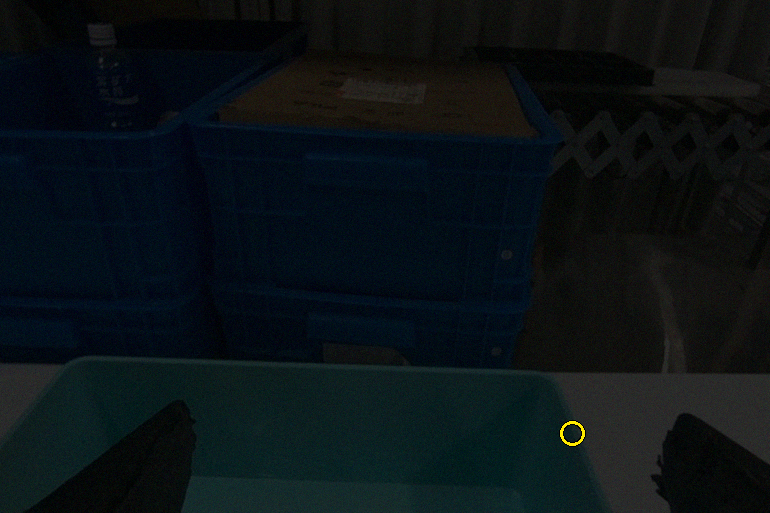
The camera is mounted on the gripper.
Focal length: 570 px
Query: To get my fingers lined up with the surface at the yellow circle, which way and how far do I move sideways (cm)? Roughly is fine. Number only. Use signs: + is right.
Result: 10
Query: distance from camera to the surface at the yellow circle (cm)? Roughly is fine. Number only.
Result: 32
